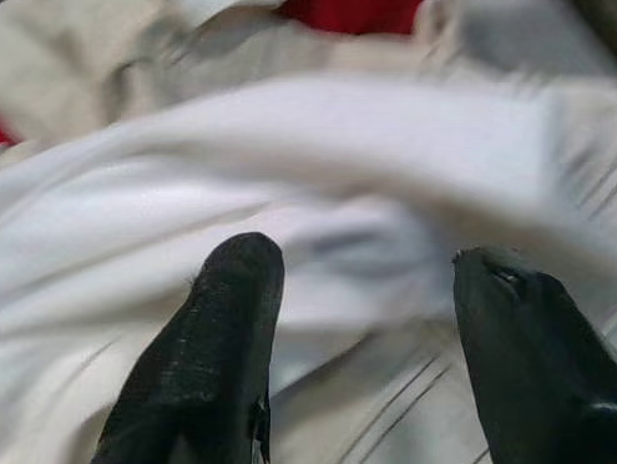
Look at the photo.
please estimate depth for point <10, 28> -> Looks like 13.2in.
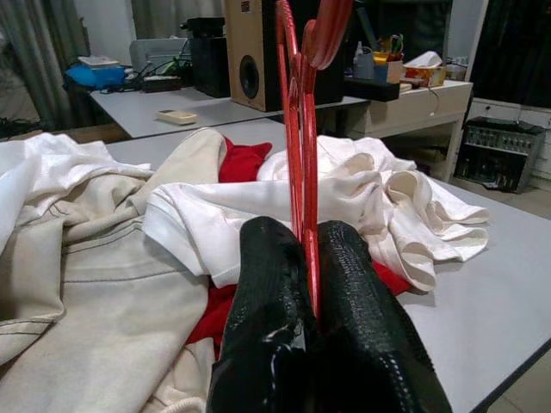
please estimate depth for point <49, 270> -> Looks like 9.0in.
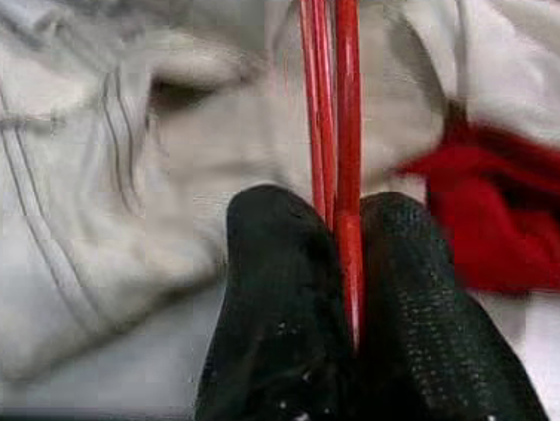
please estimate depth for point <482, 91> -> Looks like 10.5in.
